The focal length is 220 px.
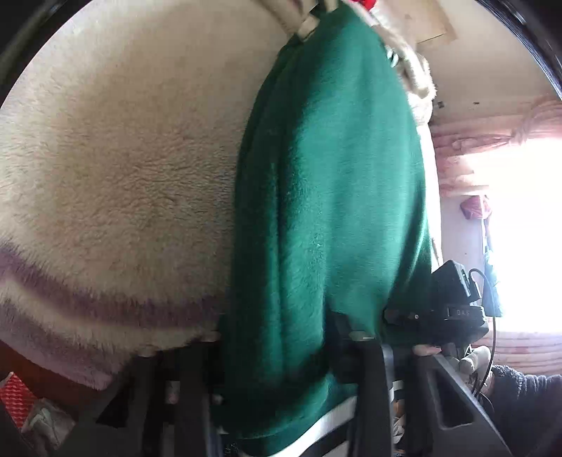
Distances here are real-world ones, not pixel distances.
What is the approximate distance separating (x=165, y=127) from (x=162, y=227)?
0.06 m

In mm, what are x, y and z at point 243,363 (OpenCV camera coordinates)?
(-16, 50, 76)

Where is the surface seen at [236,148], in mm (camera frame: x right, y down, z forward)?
(-30, -59, 131)

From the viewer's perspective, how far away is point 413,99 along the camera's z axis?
41.8cm

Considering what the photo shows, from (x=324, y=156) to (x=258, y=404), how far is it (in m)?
0.12

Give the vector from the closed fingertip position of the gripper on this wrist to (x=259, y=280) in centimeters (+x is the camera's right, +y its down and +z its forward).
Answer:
(-0.8, -1.9, -4.9)

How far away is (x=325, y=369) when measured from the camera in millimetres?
84

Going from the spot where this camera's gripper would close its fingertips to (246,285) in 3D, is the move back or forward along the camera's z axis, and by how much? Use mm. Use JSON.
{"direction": "back", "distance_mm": 48}

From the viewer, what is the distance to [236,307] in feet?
0.27

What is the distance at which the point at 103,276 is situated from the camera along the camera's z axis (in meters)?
0.08

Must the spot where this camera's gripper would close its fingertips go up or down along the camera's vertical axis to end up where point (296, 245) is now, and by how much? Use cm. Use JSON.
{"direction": "up", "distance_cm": 3.2}

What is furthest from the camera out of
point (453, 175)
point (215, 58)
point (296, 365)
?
point (453, 175)

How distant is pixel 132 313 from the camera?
0.290ft

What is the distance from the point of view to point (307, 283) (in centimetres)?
8.8

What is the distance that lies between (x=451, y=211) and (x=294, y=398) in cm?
164.5

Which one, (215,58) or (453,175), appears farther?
(453,175)

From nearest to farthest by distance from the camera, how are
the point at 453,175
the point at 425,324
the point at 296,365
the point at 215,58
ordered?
the point at 296,365 < the point at 215,58 < the point at 425,324 < the point at 453,175

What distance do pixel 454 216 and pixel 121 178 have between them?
5.524ft

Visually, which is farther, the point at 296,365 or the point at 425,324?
the point at 425,324

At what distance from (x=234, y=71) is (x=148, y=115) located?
0.254ft

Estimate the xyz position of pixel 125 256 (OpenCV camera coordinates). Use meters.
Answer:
(-0.079, 0.009, 0.088)

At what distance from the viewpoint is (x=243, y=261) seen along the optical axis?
0.280ft

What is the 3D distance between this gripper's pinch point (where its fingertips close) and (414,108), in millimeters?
643

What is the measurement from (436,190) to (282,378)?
84.8cm

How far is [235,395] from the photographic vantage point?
7.5 centimetres

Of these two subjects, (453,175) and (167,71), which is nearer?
(167,71)

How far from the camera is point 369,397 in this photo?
0.05m
